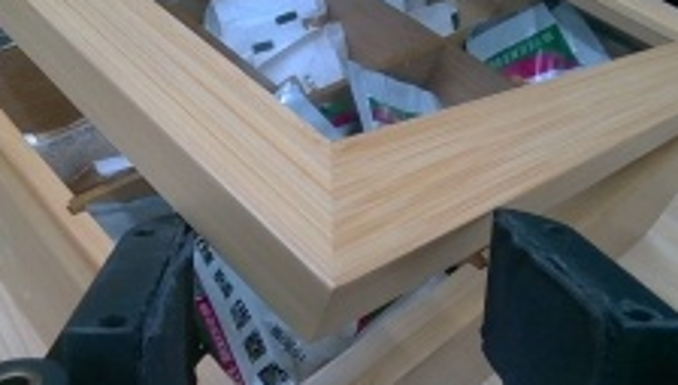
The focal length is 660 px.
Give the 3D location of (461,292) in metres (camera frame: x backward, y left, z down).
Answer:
(-0.154, -0.028, 0.023)

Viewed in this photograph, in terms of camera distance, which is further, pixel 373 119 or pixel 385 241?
pixel 373 119

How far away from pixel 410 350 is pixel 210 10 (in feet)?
0.49

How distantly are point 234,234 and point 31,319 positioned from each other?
14.4cm

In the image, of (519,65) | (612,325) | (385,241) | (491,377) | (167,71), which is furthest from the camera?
(519,65)

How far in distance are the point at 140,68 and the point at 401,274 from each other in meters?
0.06

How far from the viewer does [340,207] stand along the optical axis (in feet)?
0.31

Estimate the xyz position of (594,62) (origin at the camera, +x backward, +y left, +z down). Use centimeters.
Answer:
(-26.4, -9.8, -5.0)

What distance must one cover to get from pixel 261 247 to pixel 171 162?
2.2cm

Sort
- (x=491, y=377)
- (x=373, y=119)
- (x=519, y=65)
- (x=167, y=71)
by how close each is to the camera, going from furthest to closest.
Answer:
(x=519, y=65), (x=491, y=377), (x=373, y=119), (x=167, y=71)

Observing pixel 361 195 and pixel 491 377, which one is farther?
pixel 491 377

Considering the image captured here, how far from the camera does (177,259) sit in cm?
8.6

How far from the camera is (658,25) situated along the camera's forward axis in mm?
252

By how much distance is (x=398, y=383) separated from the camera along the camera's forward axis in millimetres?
138

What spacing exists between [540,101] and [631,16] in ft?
0.38

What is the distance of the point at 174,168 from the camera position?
99 millimetres

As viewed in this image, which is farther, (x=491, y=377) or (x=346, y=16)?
(x=346, y=16)

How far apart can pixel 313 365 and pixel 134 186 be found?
63mm

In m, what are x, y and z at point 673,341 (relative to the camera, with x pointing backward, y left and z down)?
(-0.071, -0.035, 0.016)

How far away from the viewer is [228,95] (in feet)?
0.38

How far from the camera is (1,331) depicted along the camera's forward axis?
20.6cm

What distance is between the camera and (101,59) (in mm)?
115

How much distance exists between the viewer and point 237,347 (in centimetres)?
15.6
